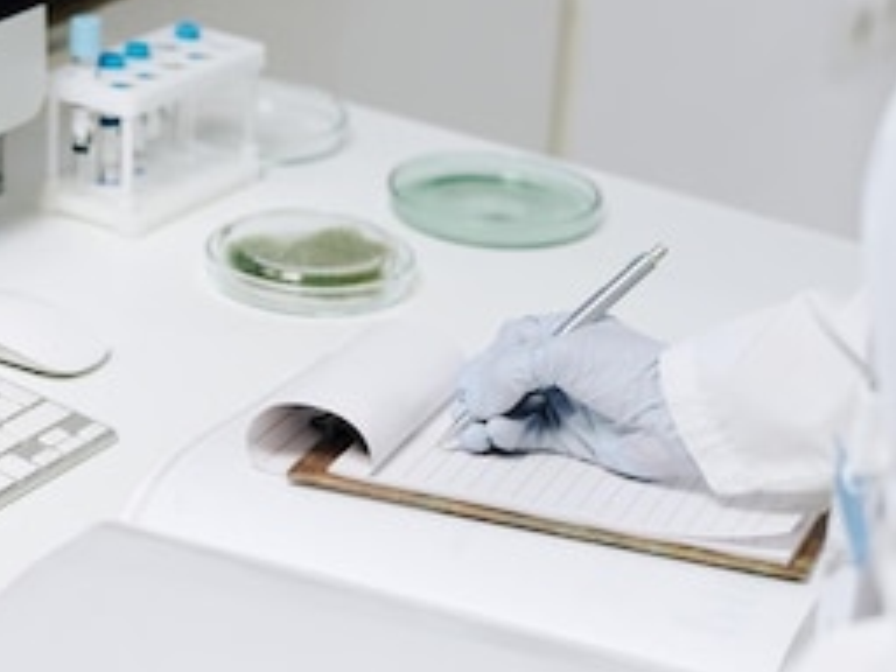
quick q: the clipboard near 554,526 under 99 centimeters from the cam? no
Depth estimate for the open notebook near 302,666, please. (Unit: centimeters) 152.2 centimeters
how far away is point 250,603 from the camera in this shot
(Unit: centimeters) 155.8 centimeters
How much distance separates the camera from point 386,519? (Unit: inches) 64.8 inches
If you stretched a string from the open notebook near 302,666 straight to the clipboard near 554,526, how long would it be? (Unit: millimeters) 157 millimeters
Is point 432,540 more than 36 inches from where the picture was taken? yes
